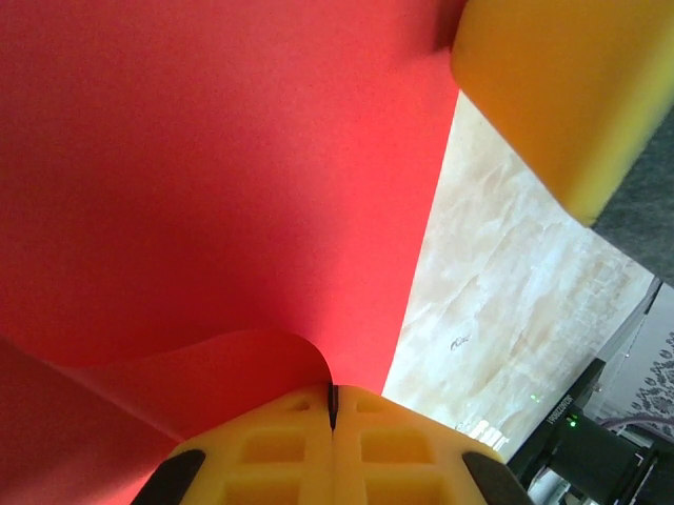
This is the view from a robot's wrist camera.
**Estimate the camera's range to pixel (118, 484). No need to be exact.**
Roughly 8 cm.

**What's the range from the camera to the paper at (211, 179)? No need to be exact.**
I'd say 7 cm.

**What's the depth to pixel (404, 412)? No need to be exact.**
Close to 8 cm.

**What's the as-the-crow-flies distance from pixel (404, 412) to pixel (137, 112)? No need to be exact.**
I get 7 cm.

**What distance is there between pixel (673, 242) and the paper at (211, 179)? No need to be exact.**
My estimate is 7 cm.

